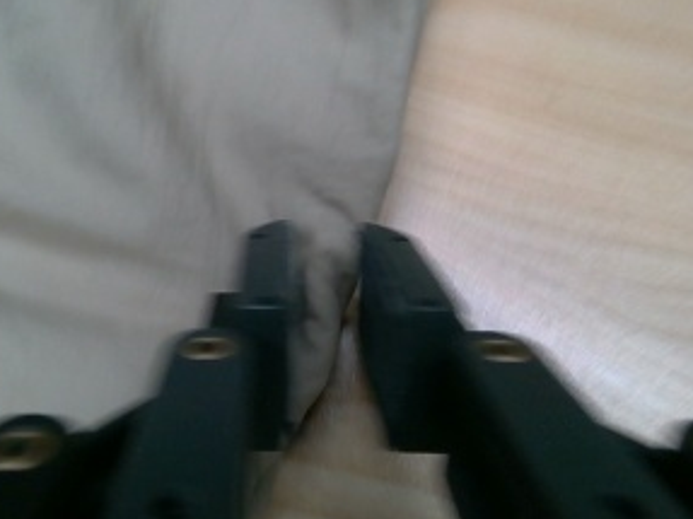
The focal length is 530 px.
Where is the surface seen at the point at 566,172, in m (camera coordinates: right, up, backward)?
(0.052, 0.021, -0.132)

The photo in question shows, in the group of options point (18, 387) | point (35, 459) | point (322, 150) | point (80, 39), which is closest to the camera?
point (35, 459)

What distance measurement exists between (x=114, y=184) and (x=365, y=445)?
77mm

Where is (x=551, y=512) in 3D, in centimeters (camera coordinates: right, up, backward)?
(1.8, -2.3, -5.1)

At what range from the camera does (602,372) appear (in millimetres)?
114

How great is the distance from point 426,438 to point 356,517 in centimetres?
3.1

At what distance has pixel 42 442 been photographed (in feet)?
0.19

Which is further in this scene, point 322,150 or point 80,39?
point 80,39

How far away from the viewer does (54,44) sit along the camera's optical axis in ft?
0.45

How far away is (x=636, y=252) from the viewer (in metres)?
0.12

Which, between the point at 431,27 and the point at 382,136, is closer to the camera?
the point at 382,136

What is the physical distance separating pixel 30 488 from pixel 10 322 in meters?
0.06

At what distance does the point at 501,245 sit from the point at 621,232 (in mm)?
27

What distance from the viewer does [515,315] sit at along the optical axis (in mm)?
118

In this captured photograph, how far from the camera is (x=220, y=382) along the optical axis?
0.205 ft

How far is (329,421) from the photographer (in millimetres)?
102

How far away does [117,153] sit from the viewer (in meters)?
0.12
